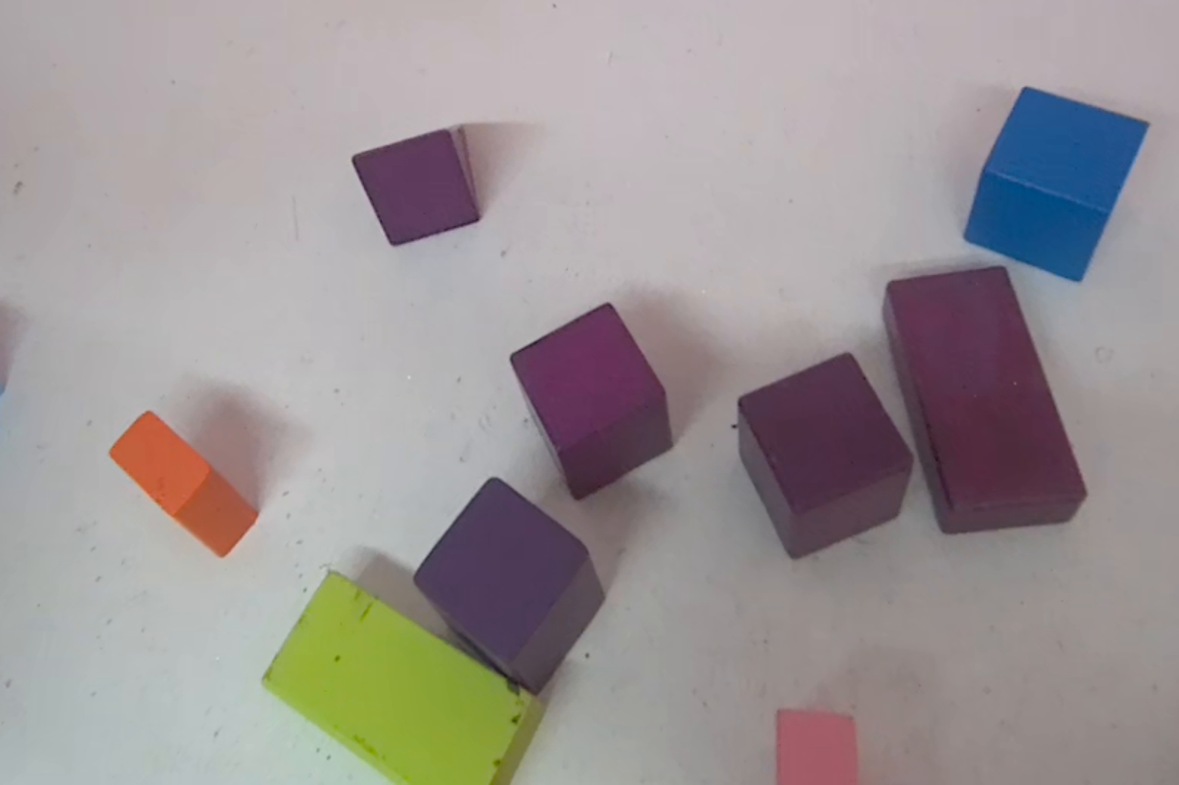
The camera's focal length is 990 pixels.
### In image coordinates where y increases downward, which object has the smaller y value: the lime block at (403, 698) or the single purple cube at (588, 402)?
the single purple cube

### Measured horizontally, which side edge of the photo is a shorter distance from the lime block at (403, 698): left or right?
left

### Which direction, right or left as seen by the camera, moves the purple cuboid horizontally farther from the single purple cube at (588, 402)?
right

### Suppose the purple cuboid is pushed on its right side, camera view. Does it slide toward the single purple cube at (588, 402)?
yes

